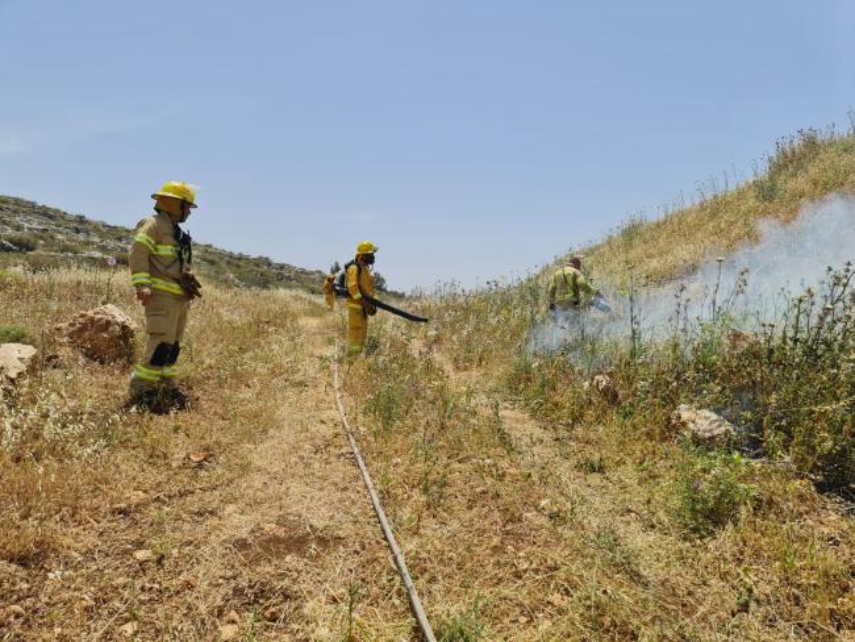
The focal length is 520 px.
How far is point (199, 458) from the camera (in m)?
4.338
